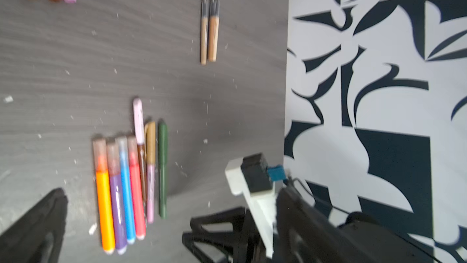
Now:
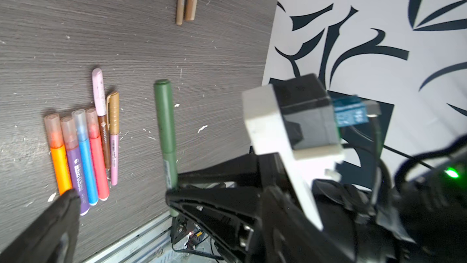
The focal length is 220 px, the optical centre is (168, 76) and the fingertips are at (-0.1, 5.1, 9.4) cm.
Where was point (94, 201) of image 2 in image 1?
[131, 238]
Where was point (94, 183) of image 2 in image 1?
[132, 216]
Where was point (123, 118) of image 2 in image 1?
[158, 149]
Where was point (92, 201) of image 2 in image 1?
[130, 238]
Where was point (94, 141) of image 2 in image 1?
[133, 169]
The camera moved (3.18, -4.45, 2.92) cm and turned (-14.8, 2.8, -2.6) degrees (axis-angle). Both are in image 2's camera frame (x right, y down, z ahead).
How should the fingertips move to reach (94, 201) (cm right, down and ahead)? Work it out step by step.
Same point in image 1: (131, 238)
Lens distortion: small
Corrected for the turn = (131, 238) rotated by (14.8, -2.8, 2.6) degrees = (120, 162)
Shift in y = 162 - 201 = -39 px
Pixels from centre = 162 - 76 = 86 px
Depth = (focal length · move down - pixels from centre · move ahead) / shift = (220 · (-4.45) - 86 · 2.92) / (-39) = (-979 - 251.12) / (-39) = -1230.12 / (-39) = 31.5 cm
Right of the camera ≈ -10.7 cm
Down from the camera ≈ 16.7 cm
From the fingertips = (right, down, depth) - fingertips = (-10.7, 16.7, 31.5) - (-0.1, 5.1, 9.4) = (-10.6, 11.6, 22.1) cm
Between the fingers? no
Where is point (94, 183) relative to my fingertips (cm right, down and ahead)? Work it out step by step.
Same point in image 1: (132, 216)
Lens distortion: small
Corrected for the turn = (132, 216) rotated by (14.8, -2.8, 2.6) degrees = (121, 145)
Shift in y = 145 - 183 = -38 px
Pixels from centre = 145 - 76 = 69 px
Depth = (focal length · move down - pixels from centre · move ahead) / shift = (220 · (-4.45) - 69 · 2.92) / (-38) = (-979 - 201.48) / (-38) = -1180.48 / (-38) = 31.1 cm
Right of the camera ≈ -10.5 cm
Down from the camera ≈ 14.2 cm
From the fingertips = (right, down, depth) - fingertips = (-10.5, 14.2, 31.1) - (-0.1, 5.1, 9.4) = (-10.4, 9.1, 21.7) cm
Between the fingers? no
